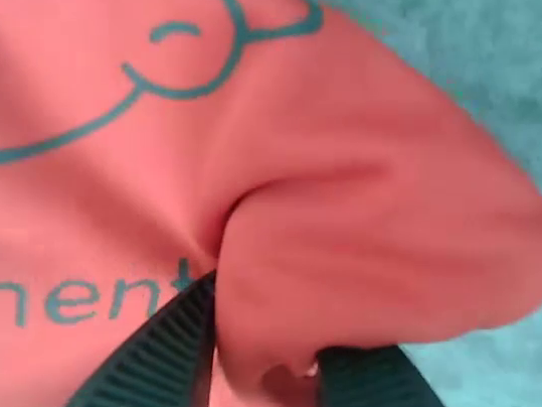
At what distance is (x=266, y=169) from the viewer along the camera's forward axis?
105mm

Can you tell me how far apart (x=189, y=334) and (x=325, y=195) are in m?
0.04

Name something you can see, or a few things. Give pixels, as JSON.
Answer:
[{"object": "red shirt", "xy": [366, 233]}]

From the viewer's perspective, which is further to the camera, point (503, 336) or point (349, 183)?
point (503, 336)

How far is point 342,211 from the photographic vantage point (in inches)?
4.08

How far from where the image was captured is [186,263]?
12.3cm

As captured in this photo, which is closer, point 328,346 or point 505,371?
point 328,346

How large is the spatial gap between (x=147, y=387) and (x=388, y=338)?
0.06 meters

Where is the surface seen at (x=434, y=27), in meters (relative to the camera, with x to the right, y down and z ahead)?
(0.034, -0.037, 0.094)

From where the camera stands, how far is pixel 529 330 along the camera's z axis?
0.12 metres

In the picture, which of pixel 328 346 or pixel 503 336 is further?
pixel 503 336

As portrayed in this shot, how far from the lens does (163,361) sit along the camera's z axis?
0.308 ft

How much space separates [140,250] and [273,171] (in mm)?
44

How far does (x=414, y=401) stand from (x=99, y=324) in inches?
3.60

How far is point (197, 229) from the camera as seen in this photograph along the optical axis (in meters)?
0.12

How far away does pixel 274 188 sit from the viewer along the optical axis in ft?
0.35

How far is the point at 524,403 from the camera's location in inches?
5.41

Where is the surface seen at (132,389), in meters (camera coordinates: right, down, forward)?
(-0.026, 0.035, 0.087)
